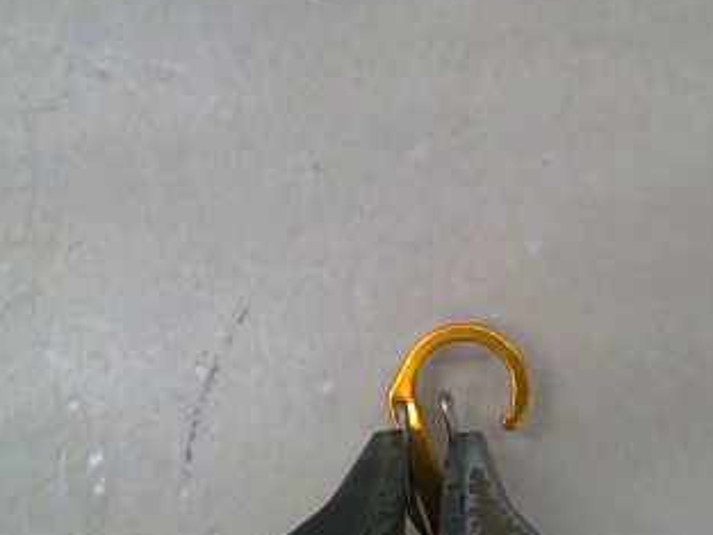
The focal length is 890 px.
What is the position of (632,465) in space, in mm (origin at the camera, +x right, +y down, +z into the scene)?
(49, 36, 153)

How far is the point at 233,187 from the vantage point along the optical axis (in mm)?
166

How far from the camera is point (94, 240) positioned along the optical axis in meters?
0.169

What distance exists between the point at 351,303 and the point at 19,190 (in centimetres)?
6.4

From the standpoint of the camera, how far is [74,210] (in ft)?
0.556

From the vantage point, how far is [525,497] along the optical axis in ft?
0.509

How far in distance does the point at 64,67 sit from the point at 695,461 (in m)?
0.135

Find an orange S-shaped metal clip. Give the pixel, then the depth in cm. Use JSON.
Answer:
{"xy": [465, 376], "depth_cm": 15.8}

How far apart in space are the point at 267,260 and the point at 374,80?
0.124ft

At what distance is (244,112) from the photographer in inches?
6.55

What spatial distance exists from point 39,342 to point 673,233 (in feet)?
0.382

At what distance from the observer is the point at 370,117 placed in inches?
6.43

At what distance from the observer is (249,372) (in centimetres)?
16.3

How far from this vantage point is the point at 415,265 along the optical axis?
160 mm

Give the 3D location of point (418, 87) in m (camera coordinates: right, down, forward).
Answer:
(0.011, -0.033, 0.162)
